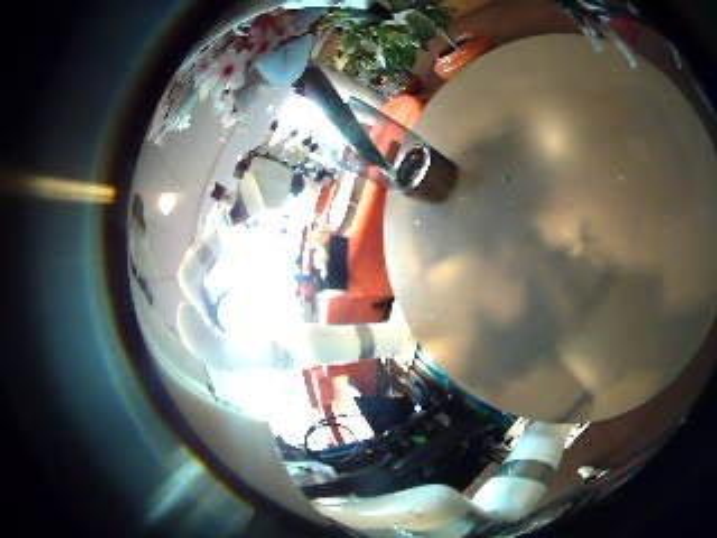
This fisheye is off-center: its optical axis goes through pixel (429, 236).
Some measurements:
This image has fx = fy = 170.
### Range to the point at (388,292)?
Looks like 50.2 inches.

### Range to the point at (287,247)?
Looks like 143.2 inches.

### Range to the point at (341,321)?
Looks like 52.7 inches.

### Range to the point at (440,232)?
Looks like 13.7 inches.

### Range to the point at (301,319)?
Looks like 129.7 inches.

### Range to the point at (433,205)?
Looks like 14.9 inches.

